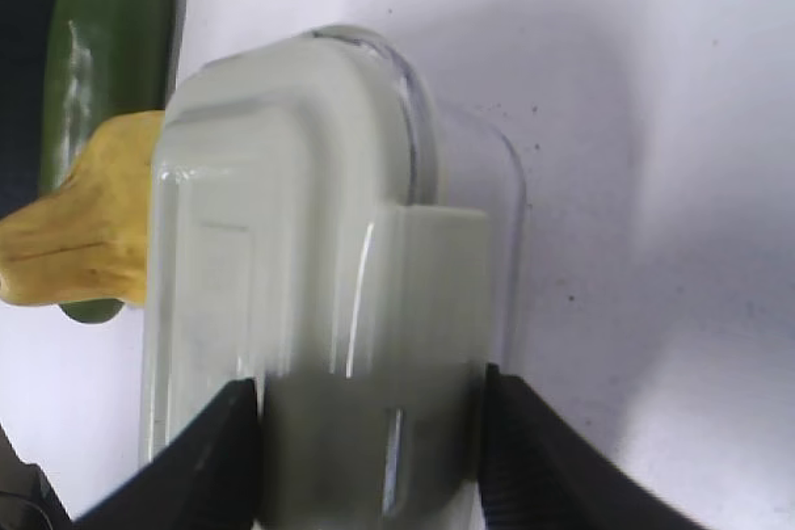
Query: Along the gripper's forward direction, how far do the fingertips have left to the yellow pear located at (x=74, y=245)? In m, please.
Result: 0.08
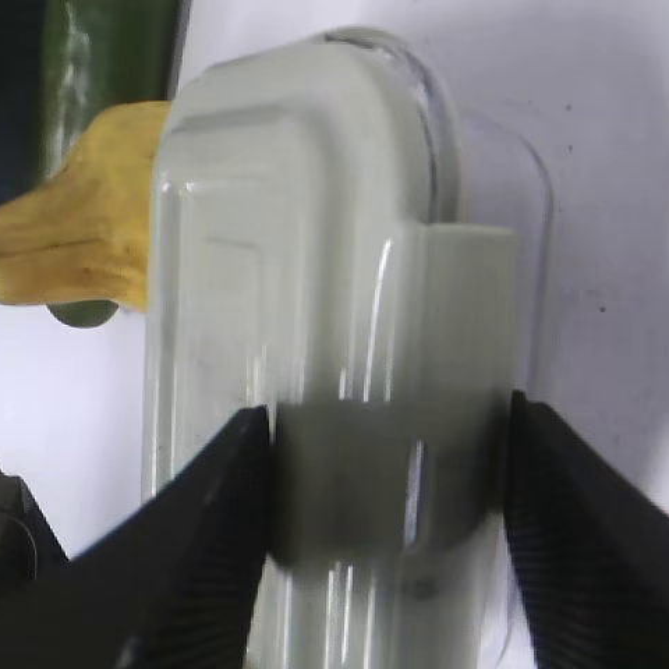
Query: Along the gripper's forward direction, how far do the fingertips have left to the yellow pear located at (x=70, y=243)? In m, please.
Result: 0.08
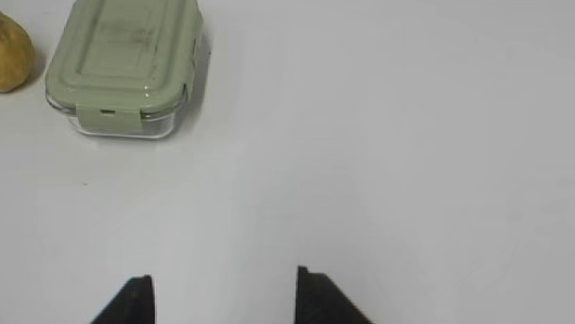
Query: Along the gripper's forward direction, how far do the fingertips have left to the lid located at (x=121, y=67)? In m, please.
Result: 0.30
